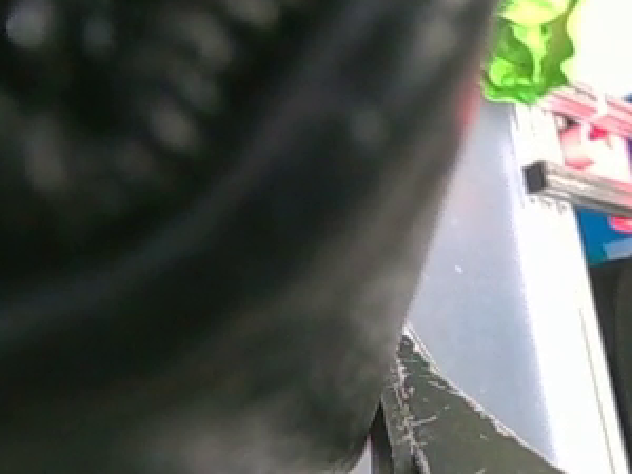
Operator: I need to know: is the spot at (607, 178) over 150 centimeters from the camera? True or false?
Robot: False.
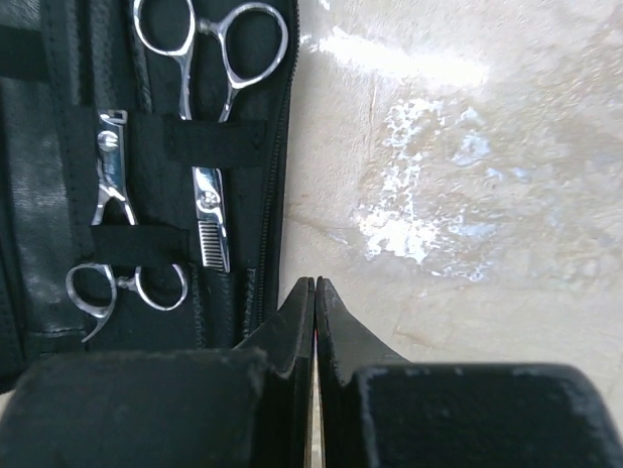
Operator: I need to know: is the spot at (405, 255) over 30 centimeters from the camera? True or false?
Robot: False.
